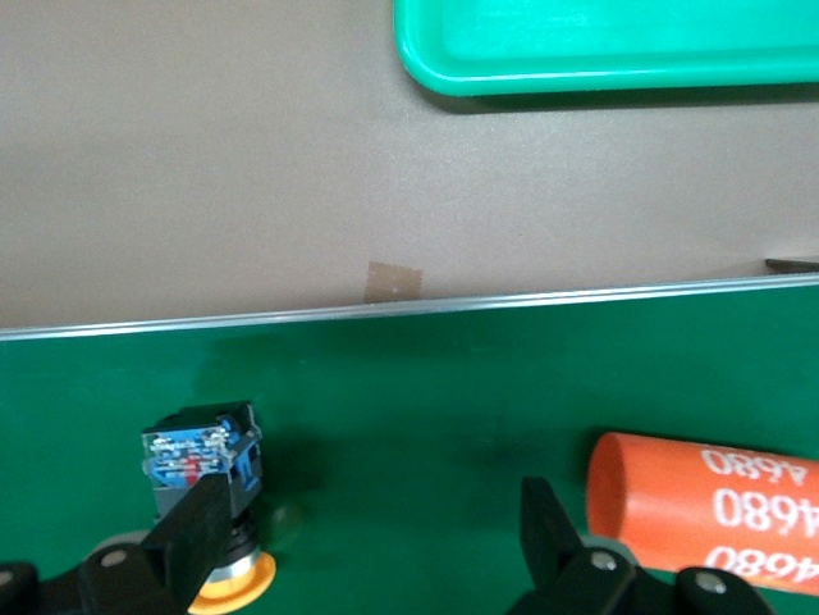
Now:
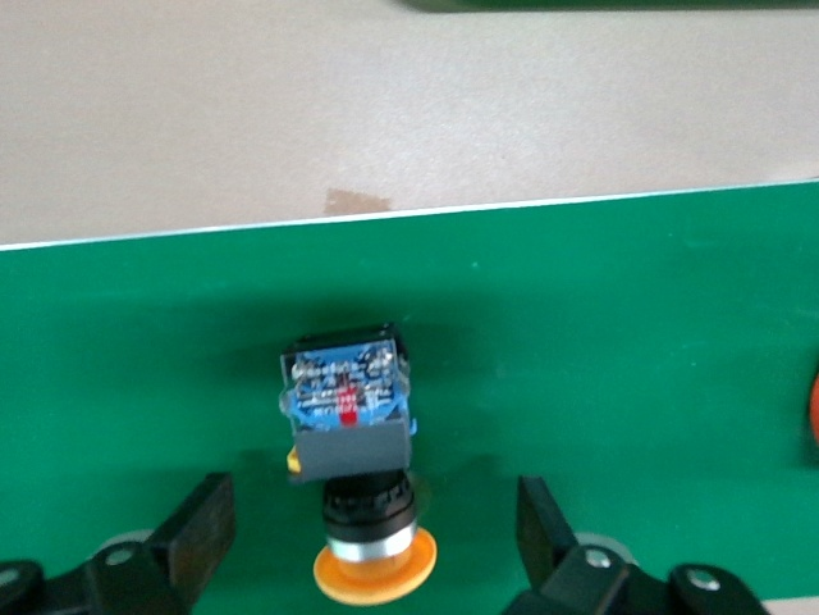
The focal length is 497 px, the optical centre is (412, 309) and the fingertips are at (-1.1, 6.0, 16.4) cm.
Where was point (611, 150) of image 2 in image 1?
[618, 229]
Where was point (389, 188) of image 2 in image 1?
[422, 261]
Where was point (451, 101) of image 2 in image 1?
[477, 188]
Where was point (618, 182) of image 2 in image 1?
[623, 256]
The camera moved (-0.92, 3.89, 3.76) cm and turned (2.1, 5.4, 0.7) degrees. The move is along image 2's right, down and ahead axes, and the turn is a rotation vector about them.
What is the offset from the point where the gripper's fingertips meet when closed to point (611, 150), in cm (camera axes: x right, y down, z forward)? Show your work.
In image 1: (618, 229)
Lens distortion: small
With the camera's turn undone = (618, 229) rotated by (-2.1, -5.4, -0.7) degrees = (563, 248)
Parallax in y = 248 - 150 = 98 px
Pixels from centre = 248 - 309 = -61 px
Depth = (focal length · move down - pixels from centre · move ahead) / parallax = (497 · 3.89 - (-61) · 3.76) / 98 = (1933.33 - (-229.36)) / 98 = 2162.69 / 98 = 22.1 cm
Right of the camera = (x - centre x) · depth / focal length = (611 - 412) · 22.1 / 497 = 8.8 cm
Down from the camera = (y - centre y) · depth / focal length = (150 - 309) · 22.1 / 497 = -7.1 cm
From the fingertips = (right, down, depth) - fingertips = (8.8, -7.1, 22.1) - (-1.1, 6.0, 16.4) = (9.9, -13.1, 5.7) cm
Between the fingers? no
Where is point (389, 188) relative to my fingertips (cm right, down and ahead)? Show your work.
In image 1: (422, 261)
Lens distortion: small
With the camera's turn undone = (422, 261) rotated by (-2.1, -5.4, -0.7) degrees = (375, 279)
Parallax in y = 279 - 188 = 91 px
Pixels from centre = 279 - 309 = -30 px
Depth = (focal length · move down - pixels from centre · move ahead) / parallax = (497 · 3.89 - (-30) · 3.76) / 91 = (1933.33 - (-112.8)) / 91 = 2046.13 / 91 = 22.5 cm
Right of the camera = (x - centre x) · depth / focal length = (389 - 412) · 22.5 / 497 = -1.0 cm
Down from the camera = (y - centre y) · depth / focal length = (188 - 309) · 22.5 / 497 = -5.5 cm
From the fingertips = (right, down, depth) - fingertips = (-1.0, -5.5, 22.5) - (-1.1, 6.0, 16.4) = (0.1, -11.5, 6.1) cm
Between the fingers? no
